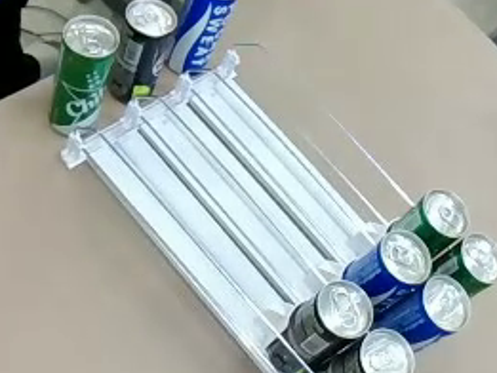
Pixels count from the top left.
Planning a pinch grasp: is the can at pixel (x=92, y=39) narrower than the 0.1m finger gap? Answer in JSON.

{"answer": true}

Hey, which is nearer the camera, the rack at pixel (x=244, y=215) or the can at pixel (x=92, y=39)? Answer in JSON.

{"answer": "can"}

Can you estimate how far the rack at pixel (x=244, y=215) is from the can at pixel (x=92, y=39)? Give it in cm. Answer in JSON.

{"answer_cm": 24.1}

